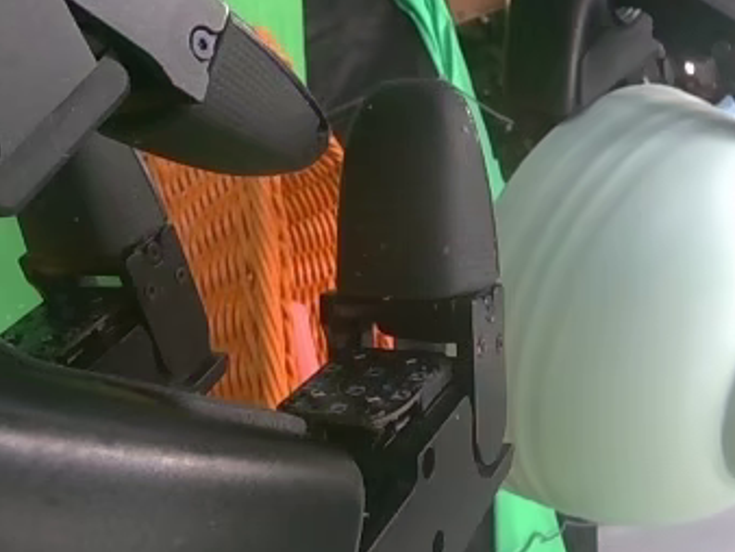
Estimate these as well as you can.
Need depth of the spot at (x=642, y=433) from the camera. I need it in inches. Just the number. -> 11.9
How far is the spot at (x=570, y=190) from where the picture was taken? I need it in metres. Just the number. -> 0.309
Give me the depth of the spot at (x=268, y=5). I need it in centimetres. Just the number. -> 75.5
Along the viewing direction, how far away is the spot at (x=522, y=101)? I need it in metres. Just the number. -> 0.344
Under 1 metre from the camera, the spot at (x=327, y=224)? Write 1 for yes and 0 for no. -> 1
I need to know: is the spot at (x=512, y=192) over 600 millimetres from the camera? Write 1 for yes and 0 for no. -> 0
